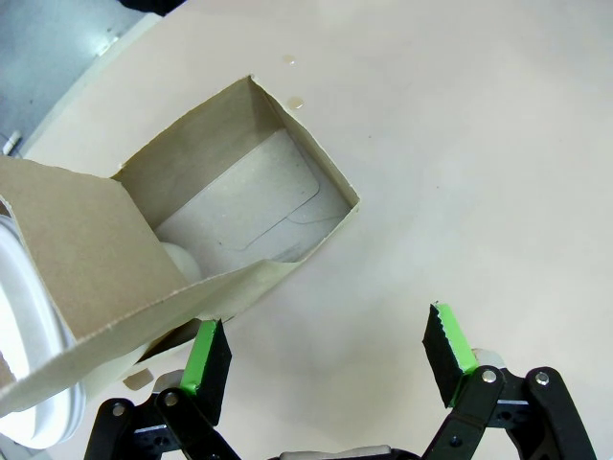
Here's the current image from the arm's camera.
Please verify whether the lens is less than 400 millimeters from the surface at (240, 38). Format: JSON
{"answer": true}

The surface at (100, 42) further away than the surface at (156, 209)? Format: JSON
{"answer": true}

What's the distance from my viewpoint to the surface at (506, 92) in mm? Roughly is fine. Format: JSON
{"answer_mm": 229}

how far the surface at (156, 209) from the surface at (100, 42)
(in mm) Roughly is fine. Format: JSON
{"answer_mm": 1741}

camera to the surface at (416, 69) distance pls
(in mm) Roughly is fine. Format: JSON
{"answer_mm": 239}

